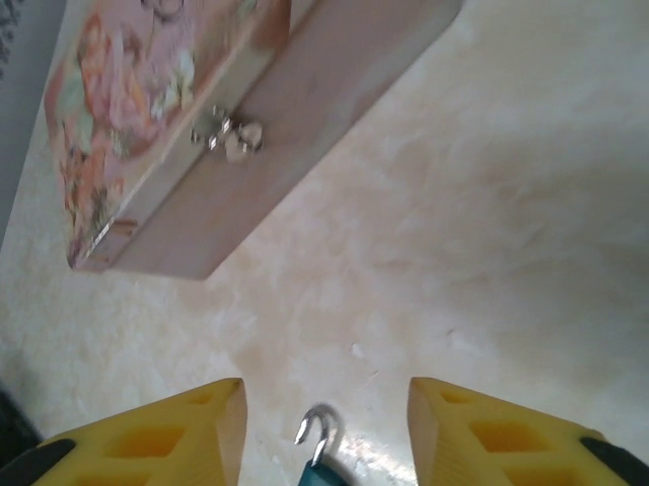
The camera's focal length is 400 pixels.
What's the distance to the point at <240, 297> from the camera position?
Roughly 10.2 inches.

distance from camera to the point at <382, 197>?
Roughly 8.2 inches.

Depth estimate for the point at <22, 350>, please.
Roughly 18.1 inches.

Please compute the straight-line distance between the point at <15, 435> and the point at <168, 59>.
Roughly 16.9 inches.

